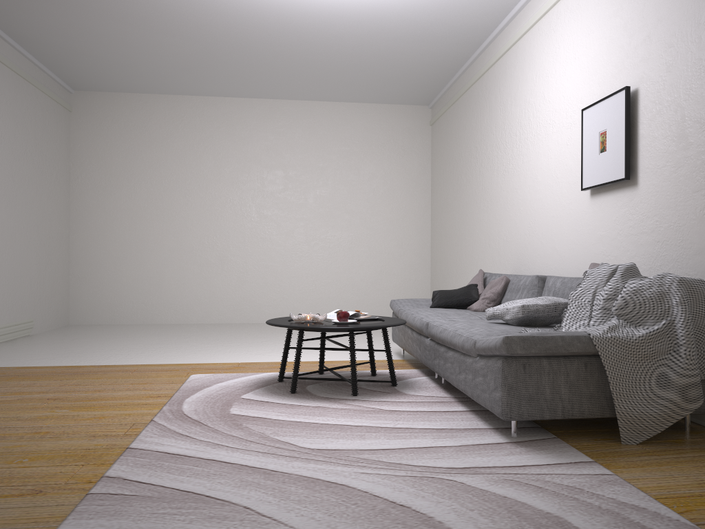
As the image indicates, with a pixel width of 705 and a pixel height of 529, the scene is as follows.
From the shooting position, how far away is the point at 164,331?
24.8 ft

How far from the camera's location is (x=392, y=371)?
404 cm

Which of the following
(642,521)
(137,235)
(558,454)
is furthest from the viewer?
(137,235)

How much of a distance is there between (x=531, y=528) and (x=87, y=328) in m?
7.30

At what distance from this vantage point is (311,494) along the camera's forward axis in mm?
2122

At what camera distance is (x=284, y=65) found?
7278mm

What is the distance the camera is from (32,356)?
5459 millimetres

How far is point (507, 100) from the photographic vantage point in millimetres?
5963

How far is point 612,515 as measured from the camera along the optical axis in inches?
77.0

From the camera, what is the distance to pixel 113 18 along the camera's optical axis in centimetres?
592

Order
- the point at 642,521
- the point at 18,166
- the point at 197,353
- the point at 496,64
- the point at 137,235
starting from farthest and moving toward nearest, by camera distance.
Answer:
1. the point at 137,235
2. the point at 18,166
3. the point at 496,64
4. the point at 197,353
5. the point at 642,521

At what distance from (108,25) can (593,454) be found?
594 cm

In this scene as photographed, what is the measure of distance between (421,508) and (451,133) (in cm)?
651

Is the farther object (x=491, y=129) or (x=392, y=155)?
(x=392, y=155)

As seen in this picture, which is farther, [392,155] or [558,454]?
[392,155]

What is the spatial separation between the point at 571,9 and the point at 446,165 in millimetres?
3688

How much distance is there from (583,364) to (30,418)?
2.83 meters

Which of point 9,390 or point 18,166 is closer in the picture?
point 9,390

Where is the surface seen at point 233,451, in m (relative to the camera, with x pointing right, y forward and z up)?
(-0.61, 2.61, -0.80)

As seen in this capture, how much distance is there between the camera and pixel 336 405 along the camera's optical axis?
11.4 ft

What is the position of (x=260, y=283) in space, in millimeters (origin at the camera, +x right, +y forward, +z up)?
(-1666, 8737, -262)

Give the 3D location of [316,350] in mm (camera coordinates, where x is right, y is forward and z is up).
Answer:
(-583, 5883, -827)

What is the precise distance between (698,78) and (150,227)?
23.7 ft
